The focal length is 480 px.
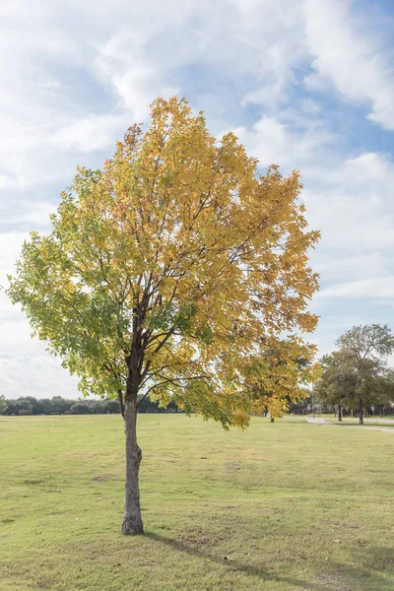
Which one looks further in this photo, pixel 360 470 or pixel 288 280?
pixel 360 470

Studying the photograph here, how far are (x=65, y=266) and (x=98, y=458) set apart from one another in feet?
62.3

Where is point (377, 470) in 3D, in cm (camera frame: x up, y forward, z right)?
(-830, 2267, 858)

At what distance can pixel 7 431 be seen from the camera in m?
47.1

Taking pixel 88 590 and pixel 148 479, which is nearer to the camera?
pixel 88 590

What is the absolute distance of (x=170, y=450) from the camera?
3042 centimetres

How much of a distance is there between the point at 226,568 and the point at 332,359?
63.3 metres

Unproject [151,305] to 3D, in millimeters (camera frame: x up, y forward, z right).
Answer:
(-266, 12297, -1179)

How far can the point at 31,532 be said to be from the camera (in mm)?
12484

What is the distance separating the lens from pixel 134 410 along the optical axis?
41.0ft

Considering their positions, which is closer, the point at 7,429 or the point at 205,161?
the point at 205,161

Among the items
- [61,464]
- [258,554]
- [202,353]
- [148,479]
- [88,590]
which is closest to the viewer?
[88,590]

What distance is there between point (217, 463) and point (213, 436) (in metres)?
14.6

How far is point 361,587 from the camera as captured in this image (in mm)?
8727

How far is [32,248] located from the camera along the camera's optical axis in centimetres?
1181

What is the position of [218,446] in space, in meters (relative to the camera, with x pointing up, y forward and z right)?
(-10.26, 32.41, 1.44)

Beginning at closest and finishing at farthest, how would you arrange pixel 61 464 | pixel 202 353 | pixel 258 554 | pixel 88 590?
pixel 88 590
pixel 258 554
pixel 202 353
pixel 61 464

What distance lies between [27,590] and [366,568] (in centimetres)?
663

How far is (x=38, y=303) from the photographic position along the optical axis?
36.9 feet

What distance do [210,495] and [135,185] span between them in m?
11.5

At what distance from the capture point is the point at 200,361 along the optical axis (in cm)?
1258

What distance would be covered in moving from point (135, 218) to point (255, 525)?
342 inches

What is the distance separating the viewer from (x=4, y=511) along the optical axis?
1525cm
